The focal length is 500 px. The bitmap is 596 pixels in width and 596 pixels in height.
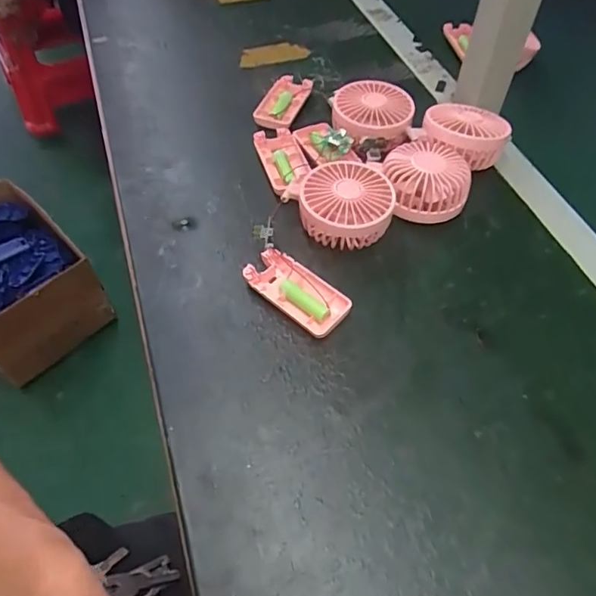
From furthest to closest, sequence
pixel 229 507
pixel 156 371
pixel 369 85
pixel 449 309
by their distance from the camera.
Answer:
1. pixel 369 85
2. pixel 449 309
3. pixel 156 371
4. pixel 229 507

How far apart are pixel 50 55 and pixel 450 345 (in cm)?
174.7

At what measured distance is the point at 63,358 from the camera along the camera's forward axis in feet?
3.966

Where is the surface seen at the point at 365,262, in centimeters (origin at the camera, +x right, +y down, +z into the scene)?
(6.4, -3.3, 47.5)

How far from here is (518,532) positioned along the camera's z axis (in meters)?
0.341

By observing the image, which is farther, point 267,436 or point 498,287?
point 498,287

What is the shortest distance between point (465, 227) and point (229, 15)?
20.99 inches

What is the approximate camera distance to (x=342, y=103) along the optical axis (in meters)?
0.566

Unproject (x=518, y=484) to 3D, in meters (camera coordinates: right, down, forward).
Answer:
(0.156, 0.132, 0.360)

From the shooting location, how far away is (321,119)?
0.600 meters

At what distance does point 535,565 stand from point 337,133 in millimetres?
420

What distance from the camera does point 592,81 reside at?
66.8 centimetres

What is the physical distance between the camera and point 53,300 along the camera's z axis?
3.566 feet

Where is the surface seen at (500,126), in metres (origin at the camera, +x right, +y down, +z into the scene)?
(0.209, -0.177, 0.518)

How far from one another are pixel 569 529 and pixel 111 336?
1.119 metres

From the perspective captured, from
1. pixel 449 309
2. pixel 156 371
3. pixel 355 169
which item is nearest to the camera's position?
pixel 156 371

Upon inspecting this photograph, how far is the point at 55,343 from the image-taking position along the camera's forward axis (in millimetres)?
1150

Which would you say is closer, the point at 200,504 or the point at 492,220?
the point at 200,504

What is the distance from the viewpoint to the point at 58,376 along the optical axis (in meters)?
1.185

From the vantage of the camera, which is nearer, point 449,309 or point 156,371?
point 156,371

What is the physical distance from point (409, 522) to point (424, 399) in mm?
91

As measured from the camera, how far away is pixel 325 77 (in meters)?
0.663

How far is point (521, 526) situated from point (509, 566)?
0.092ft
